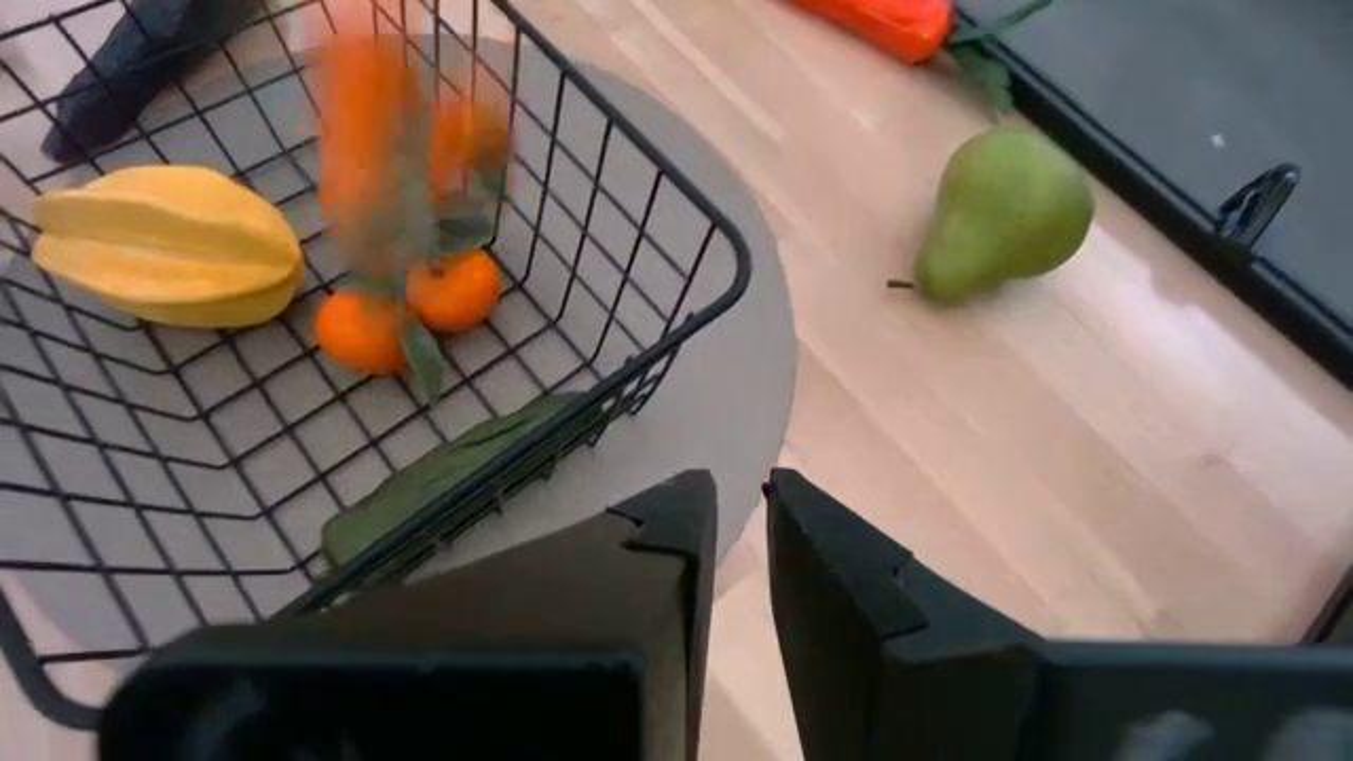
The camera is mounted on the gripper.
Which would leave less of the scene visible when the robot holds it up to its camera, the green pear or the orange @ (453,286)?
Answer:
The green pear.
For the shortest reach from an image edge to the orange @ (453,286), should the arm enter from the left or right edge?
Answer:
Left.
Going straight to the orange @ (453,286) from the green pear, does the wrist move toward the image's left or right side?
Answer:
Left.
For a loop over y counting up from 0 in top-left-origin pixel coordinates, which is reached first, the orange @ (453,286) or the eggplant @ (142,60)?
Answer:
The eggplant.
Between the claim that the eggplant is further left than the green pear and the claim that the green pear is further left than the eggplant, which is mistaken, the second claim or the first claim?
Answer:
The second claim.
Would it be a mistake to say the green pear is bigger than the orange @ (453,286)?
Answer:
No.
